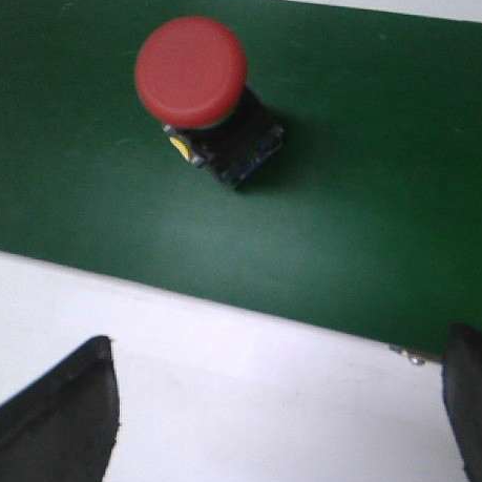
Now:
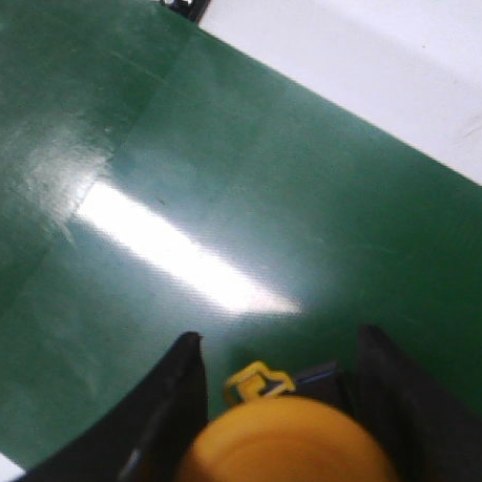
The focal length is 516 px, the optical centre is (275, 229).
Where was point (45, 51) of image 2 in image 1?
[21, 32]
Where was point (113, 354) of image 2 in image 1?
[128, 191]
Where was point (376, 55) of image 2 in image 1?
out of view
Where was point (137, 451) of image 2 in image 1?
on the gripper
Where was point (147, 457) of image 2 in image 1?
on the gripper
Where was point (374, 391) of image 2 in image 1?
on the gripper
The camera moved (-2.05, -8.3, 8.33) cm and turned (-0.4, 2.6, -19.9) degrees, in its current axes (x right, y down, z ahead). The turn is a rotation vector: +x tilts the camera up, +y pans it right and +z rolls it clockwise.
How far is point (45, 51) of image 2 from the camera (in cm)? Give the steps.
In image 1: (21, 32)
Lens distortion: small
Without the rotation = (21, 32) rotated by (0.4, -2.6, 19.9) degrees = (77, -57)
Parallax in y = -57 - 51 = -108 px
Pixels from centre = -57 - 229 = -286 px
Depth = (focal length * move down - pixels from centre * move ahead) / parallax = (516 * (-8.3) - (-286) * 8.33) / (-108) = (-4282.8 - (-2382.38)) / (-108) = -1900.42 / (-108) = 17.6 cm
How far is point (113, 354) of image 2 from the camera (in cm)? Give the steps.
In image 1: (128, 191)
Lens distortion: small
Without the rotation = (128, 191) rotated by (0.4, -2.6, 19.9) degrees = (125, 134)
Parallax in y = 134 - 354 = -220 px
Pixels from centre = 134 - 229 = -95 px
Depth = (focal length * move down - pixels from centre * move ahead) / parallax = (516 * (-8.3) - (-95) * 8.33) / (-220) = (-4282.8 - (-791.35)) / (-220) = -3491.45 / (-220) = 15.9 cm
